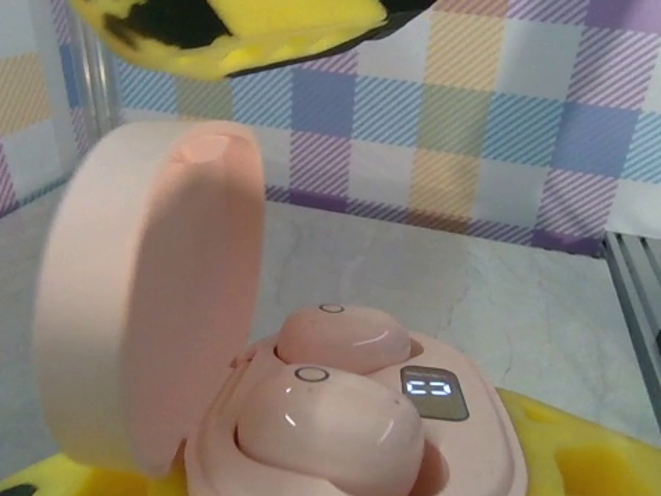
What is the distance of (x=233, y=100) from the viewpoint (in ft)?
2.51

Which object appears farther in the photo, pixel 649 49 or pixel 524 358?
pixel 649 49

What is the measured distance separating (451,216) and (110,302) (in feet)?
2.41

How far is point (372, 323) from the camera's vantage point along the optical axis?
92mm

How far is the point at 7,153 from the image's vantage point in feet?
2.24

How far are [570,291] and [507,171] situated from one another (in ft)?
0.64

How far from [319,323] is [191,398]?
0.092 ft

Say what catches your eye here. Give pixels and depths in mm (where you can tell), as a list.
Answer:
- tiny display (430, 388): 73 mm
- lid (146, 287)

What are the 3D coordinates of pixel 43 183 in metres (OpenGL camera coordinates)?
(-0.391, 0.088, -0.750)

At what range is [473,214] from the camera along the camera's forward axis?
0.74m

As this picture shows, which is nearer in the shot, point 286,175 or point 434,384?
point 434,384

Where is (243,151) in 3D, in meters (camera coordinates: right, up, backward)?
(-0.013, 0.014, -0.081)

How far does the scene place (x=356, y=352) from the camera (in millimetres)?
85

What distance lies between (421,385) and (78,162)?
0.84 meters

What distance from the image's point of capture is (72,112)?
0.78 meters

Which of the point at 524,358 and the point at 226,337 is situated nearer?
the point at 226,337

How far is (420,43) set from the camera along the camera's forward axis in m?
0.66

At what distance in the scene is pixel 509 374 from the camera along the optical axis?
465 millimetres
